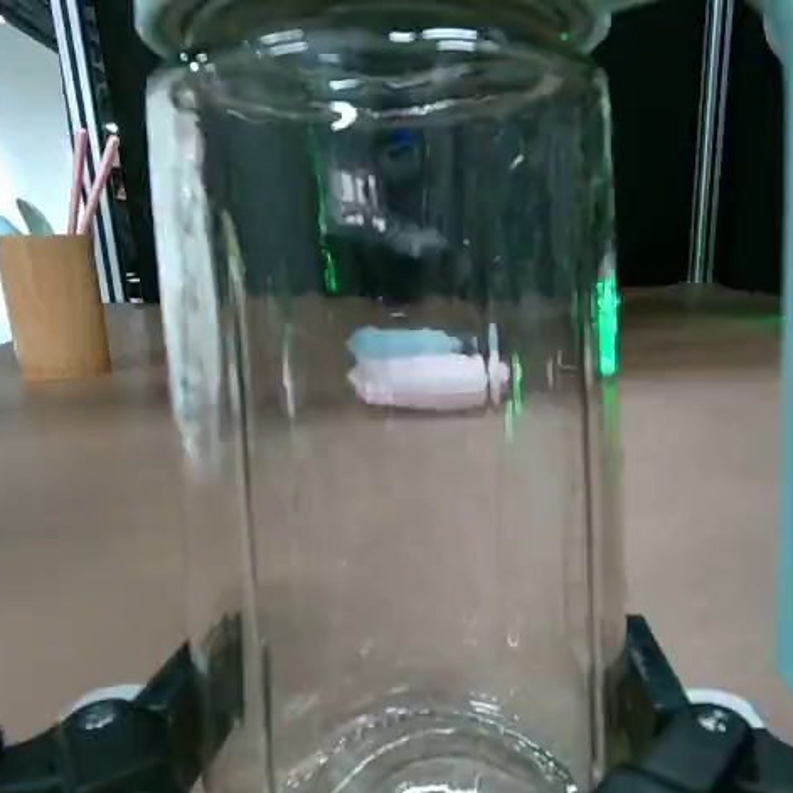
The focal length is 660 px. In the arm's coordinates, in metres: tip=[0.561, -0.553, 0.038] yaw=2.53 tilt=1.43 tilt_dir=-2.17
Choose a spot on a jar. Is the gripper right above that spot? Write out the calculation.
Jar: pixel (394, 421)
Spot straight below the gripper: (439, 759)
Gap right in the image ~ 0.000 m
Gap up in the image ~ -0.037 m, after correcting for the viewing angle (in raw pixels, the point is above the landing spot)
Image right, in the arm's axes = (cos(yaw), sin(yaw)) = (cos(2.53), sin(2.53)) = (-0.819, 0.574)
Image up, in the arm's axes = (-sin(yaw), cos(yaw)) = (-0.574, -0.819)
Move = gap right * image right + gap up * image up = 0.000 * (-0.819, 0.574) + (-0.037) * (-0.574, -0.819) = (0.021, 0.030) m
Target = tip + move = (0.561, -0.553) + (0.021, 0.030) = (0.582, -0.523) m
Distance to move = sqrt(0.021**2 + 0.030**2) = 0.037 m
Lined up (within 0.02 m)? 0.037 >= 0.02, so no
